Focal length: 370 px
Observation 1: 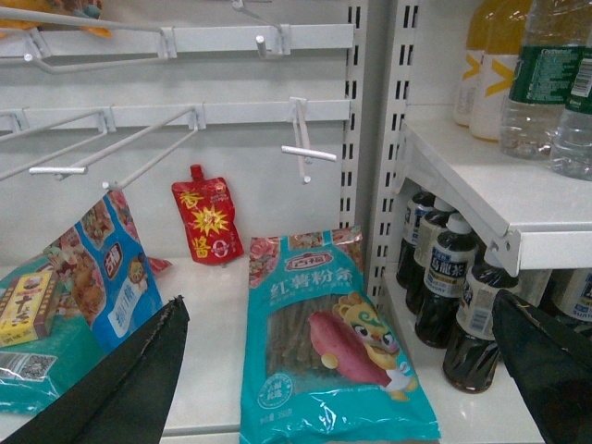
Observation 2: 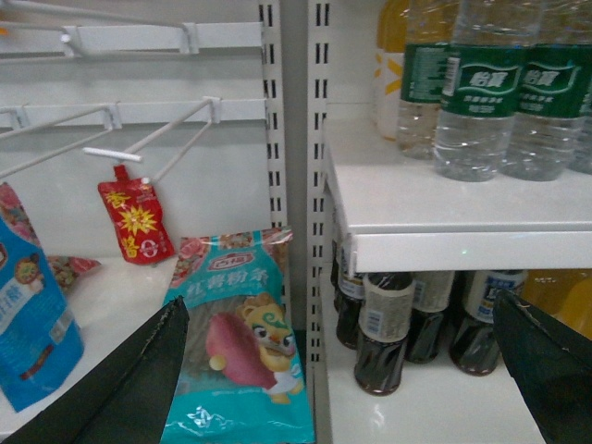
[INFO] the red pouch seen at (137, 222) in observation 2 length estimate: 0.176 m
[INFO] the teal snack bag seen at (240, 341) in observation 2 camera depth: 0.441 m
